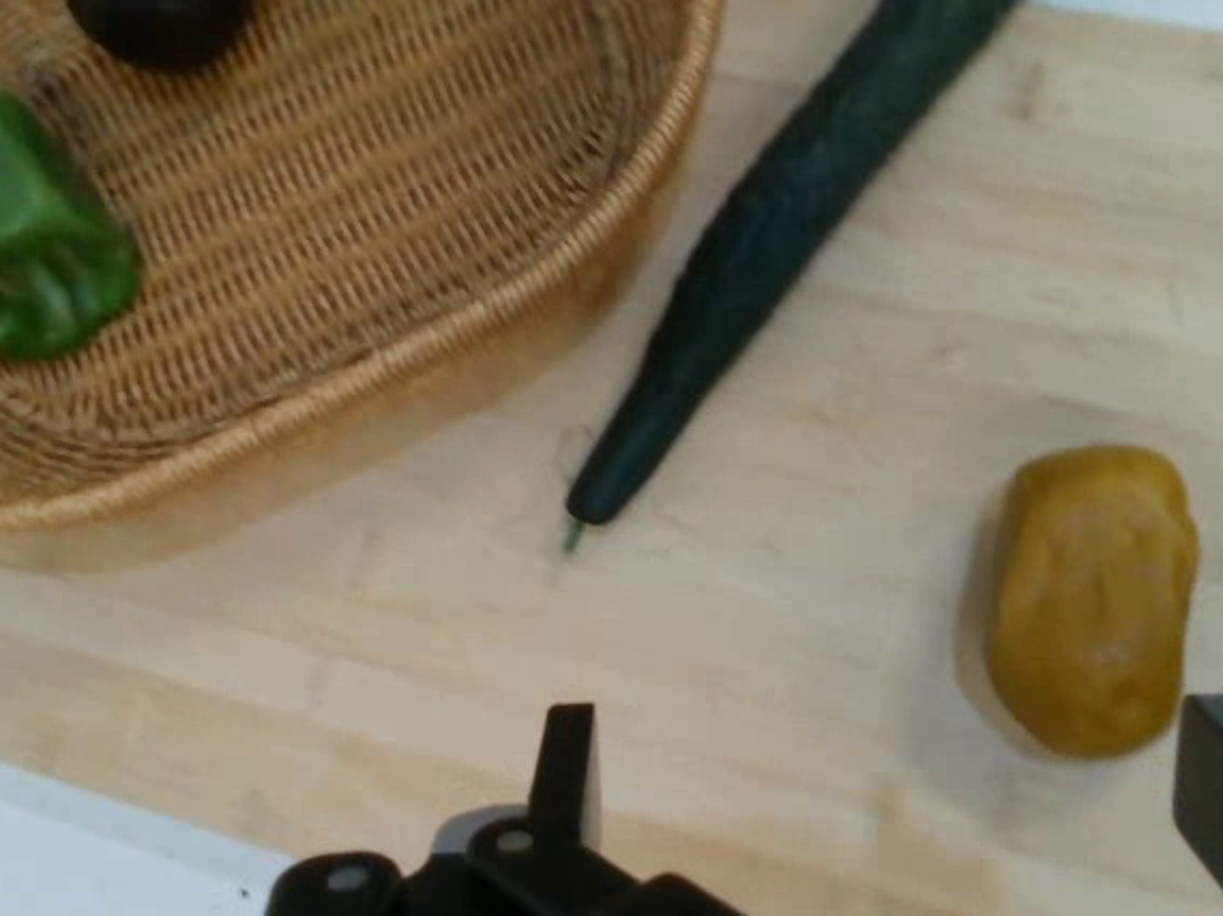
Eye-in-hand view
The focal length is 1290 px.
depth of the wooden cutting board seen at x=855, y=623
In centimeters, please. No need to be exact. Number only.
43

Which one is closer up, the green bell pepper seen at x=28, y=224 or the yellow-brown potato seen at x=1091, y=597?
yellow-brown potato

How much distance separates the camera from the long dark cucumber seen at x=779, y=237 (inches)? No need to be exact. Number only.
17

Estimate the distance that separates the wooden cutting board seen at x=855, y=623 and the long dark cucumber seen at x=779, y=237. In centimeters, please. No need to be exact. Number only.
13

